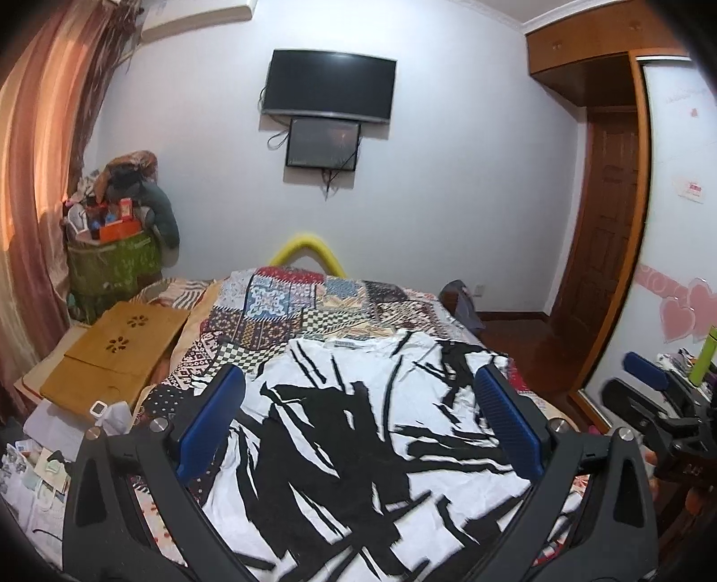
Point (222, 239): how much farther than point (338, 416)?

117cm

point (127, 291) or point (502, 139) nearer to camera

Point (127, 291)

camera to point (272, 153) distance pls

141cm

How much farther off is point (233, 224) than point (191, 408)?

146cm

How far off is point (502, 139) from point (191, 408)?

213cm

